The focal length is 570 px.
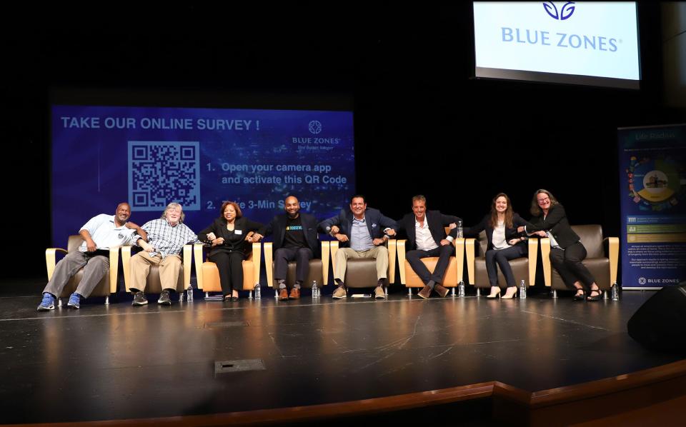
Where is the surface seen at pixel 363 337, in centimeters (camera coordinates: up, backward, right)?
(-75, -344, 12)

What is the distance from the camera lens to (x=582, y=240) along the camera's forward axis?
17.8ft

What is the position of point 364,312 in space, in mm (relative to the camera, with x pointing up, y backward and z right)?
(-787, -4496, 168)

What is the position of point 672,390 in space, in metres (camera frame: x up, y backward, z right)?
(-0.66, -2.10, 1.23)

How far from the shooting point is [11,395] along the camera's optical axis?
2.30 meters

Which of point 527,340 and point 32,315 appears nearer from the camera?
point 527,340

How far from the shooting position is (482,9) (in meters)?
5.28

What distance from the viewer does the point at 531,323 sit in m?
3.82

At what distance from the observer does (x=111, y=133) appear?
6.95 meters

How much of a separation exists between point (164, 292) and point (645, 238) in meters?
4.61

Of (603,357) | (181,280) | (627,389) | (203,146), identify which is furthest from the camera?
(203,146)

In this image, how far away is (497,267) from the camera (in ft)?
17.7

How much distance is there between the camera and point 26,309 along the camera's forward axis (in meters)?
4.92

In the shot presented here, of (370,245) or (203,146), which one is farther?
(203,146)

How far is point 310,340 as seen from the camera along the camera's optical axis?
339cm

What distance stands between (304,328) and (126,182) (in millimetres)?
4131

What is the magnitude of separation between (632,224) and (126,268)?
4.87 metres

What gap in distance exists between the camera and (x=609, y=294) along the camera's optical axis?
17.6ft

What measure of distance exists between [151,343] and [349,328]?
49.1 inches

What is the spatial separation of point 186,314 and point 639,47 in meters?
5.07

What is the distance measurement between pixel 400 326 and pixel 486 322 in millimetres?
617

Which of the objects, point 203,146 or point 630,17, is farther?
point 203,146

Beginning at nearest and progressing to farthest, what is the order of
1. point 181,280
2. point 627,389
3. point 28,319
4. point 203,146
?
point 627,389 < point 28,319 < point 181,280 < point 203,146
